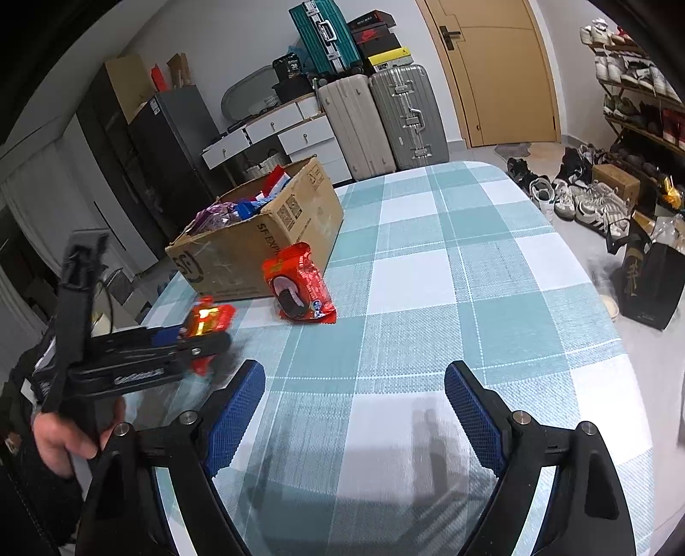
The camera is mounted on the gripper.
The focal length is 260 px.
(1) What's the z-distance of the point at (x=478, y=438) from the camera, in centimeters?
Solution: 7.5 cm
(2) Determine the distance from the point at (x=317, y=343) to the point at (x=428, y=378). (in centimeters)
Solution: 11.4 cm
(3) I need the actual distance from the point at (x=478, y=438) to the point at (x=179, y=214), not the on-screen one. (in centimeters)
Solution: 277.3 cm
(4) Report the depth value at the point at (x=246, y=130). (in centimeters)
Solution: 157.2 cm
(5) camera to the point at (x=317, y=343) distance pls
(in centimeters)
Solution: 25.2 cm
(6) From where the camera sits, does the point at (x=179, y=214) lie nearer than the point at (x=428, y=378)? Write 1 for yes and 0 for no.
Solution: 0
